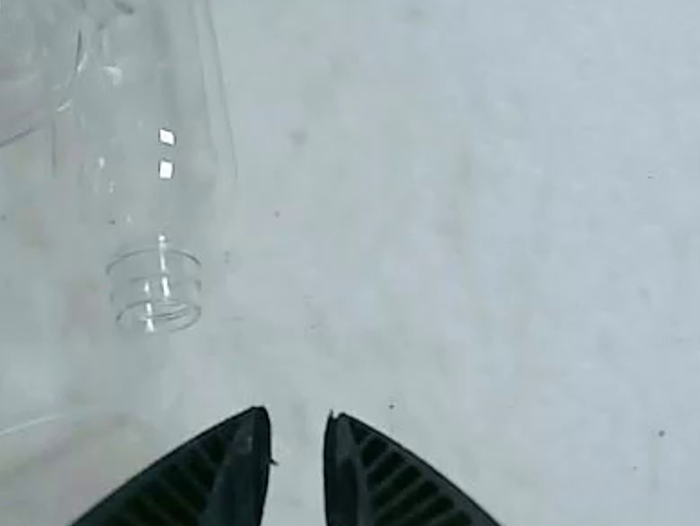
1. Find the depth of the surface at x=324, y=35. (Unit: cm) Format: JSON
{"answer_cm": 24.4}
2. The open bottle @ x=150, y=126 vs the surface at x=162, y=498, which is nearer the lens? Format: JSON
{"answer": "surface at x=162, y=498"}
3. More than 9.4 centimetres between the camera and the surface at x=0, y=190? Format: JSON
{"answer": true}
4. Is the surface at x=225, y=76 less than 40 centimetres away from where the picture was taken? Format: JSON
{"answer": true}
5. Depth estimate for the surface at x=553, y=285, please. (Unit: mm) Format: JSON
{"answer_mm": 217}
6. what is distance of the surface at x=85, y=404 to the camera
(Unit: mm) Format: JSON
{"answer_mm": 180}
